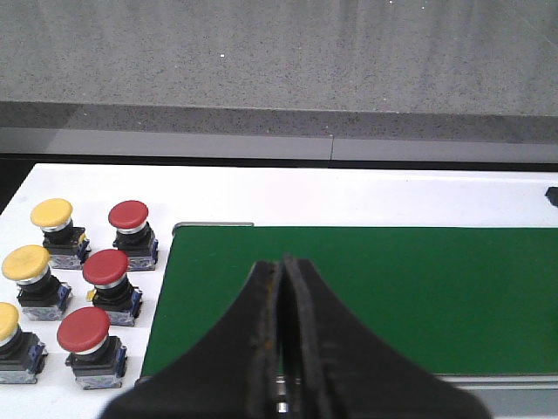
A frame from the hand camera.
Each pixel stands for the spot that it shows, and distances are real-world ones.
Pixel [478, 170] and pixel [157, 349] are four hundred ninety-one millimetres apart.
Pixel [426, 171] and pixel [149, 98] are three hundred eighty-eight millimetres apart.
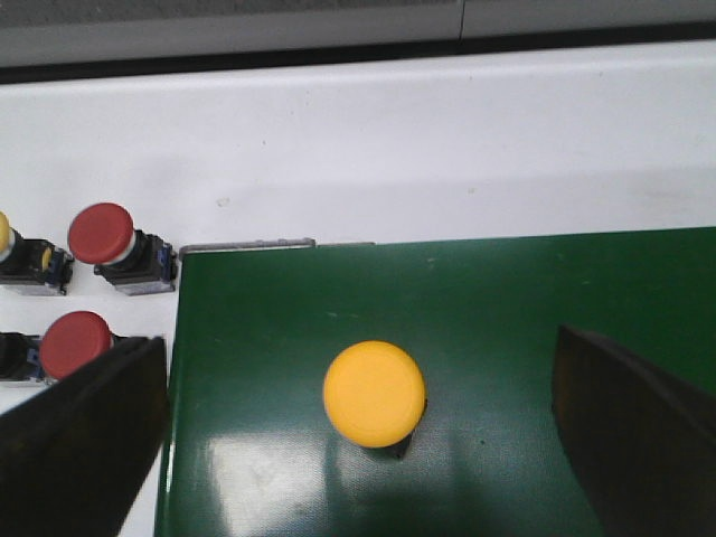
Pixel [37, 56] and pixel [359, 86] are two hundred fifty-nine millimetres apart.
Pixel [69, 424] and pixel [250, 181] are three hundred thirty-eight millimetres apart.
